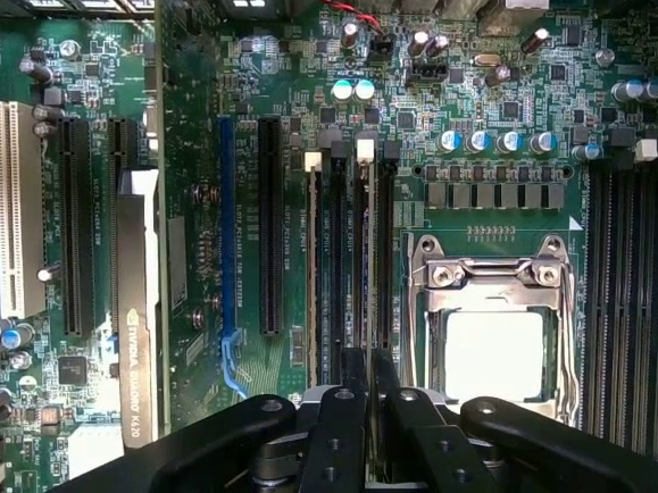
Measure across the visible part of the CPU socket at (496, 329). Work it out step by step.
Physical size ≈ 6.5 cm
Edge pixels: (425, 329), (574, 329)
Apparent size = 574 − 425 = 149 px
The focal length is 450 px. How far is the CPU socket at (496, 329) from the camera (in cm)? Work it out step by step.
Depth = focal length × physical size ÷ apparent size = 450 × 6.5 ÷ 149 = 19.6 cm
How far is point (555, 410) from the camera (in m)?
0.195
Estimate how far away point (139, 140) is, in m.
0.188
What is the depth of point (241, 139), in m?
0.190
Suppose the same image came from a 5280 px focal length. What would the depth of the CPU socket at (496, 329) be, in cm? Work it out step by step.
Depth = focal length × physical size ÷ apparent size = 5280 × 6.5 ÷ 149 = 230.3 cm
